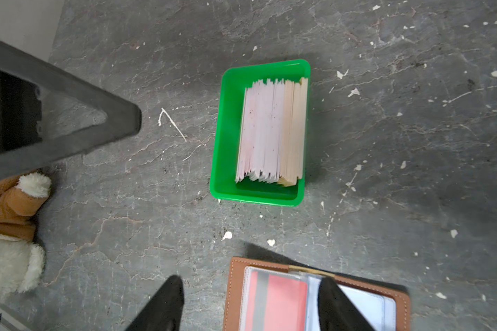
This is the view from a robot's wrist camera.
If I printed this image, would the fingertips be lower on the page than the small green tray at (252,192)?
Yes.
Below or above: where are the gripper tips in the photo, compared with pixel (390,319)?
In the photo, the gripper tips are above pixel (390,319).
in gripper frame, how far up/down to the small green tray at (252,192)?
Move 1.8 in down.
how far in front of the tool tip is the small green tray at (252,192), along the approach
Around 5.0 in forward.
